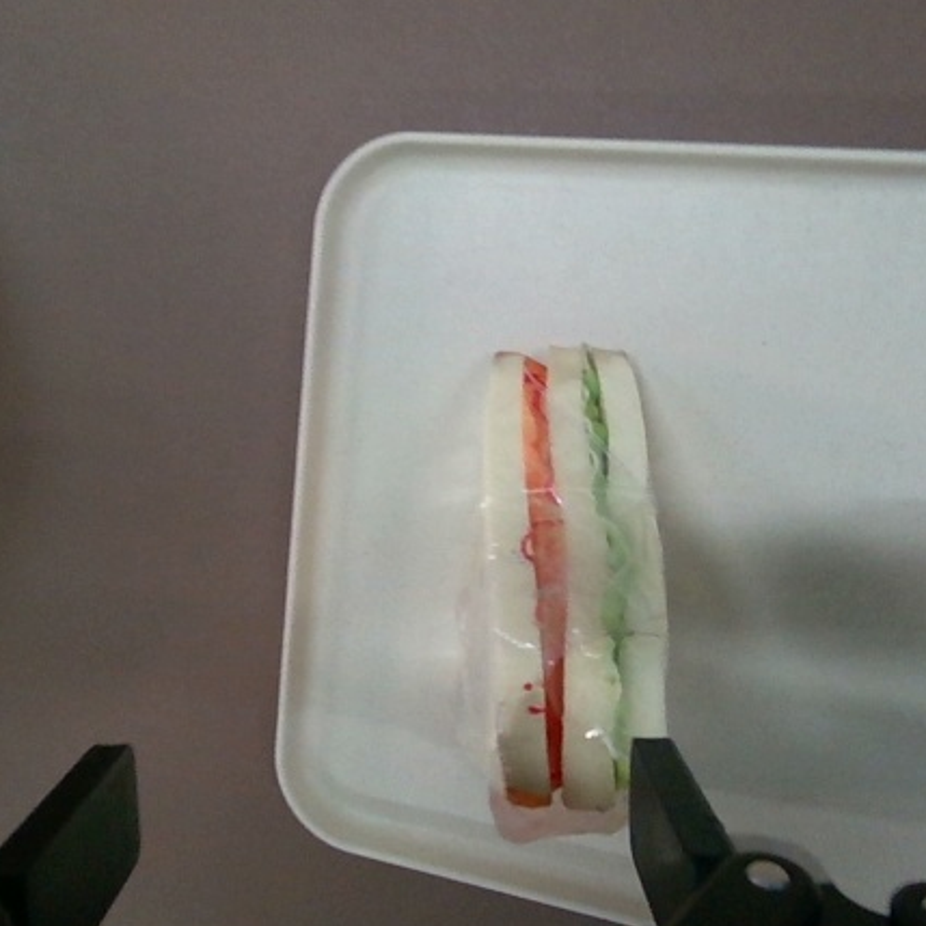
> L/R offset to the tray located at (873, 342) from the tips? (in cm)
Roughly 14.8 cm to the right for the tray located at (873, 342).
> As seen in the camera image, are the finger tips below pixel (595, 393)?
Yes.
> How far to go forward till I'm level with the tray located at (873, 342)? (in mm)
Still 109 mm.
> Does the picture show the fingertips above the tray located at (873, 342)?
No.
